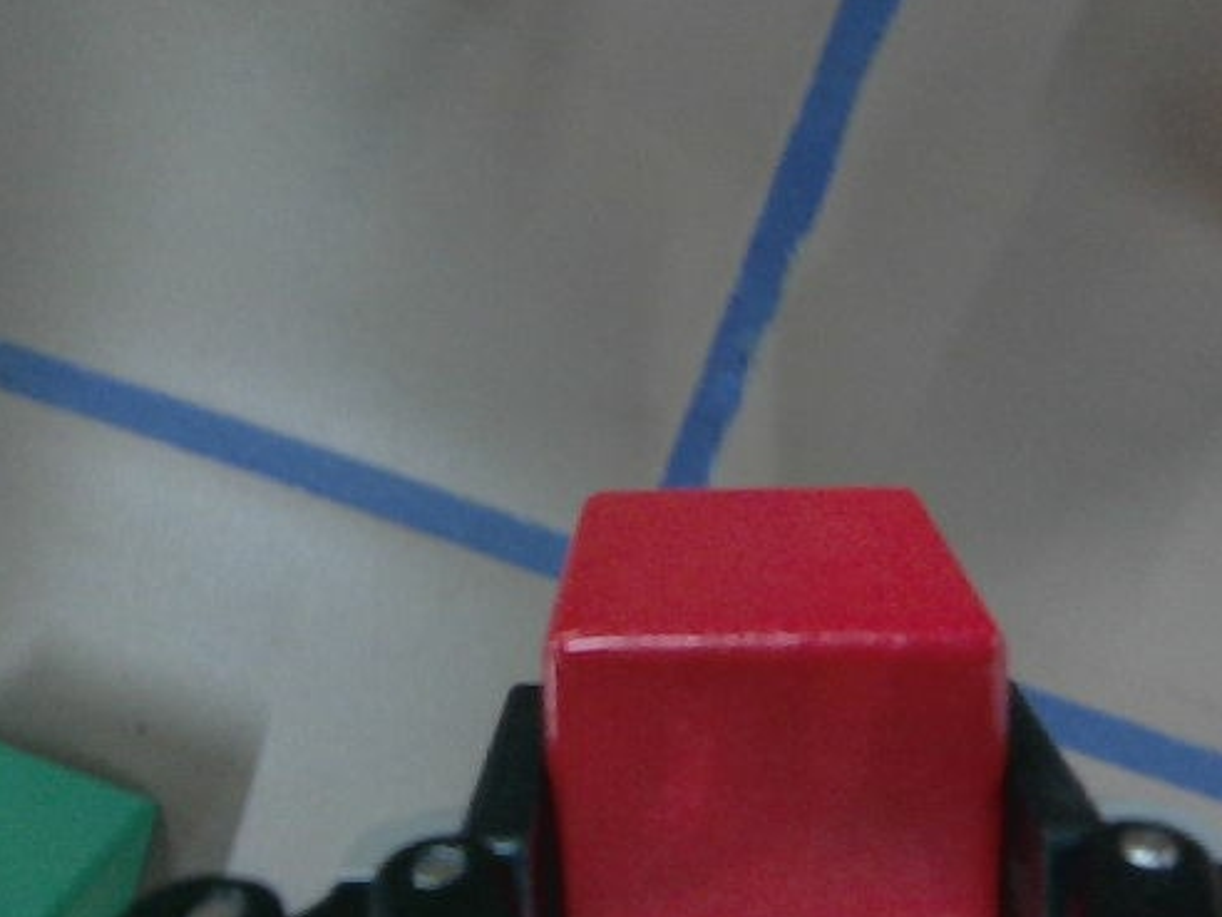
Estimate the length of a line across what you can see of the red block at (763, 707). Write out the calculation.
Actual size ≈ 5.1 cm
Endpoints: (545, 707), (1007, 707)
Size in pixels = 1007 − 545 = 462 px
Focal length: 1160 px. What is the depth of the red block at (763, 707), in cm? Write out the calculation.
Distance from the camera = focal length × actual size ÷ size in pixels = 1160 × 5.1 ÷ 462 = 12.8 cm
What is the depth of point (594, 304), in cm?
23.3
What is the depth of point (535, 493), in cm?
24.2
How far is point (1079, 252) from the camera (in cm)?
22.5
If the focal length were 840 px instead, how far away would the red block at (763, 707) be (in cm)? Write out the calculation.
Distance from the camera = focal length × actual size ÷ size in pixels = 840 × 5.1 ÷ 462 = 9.3 cm
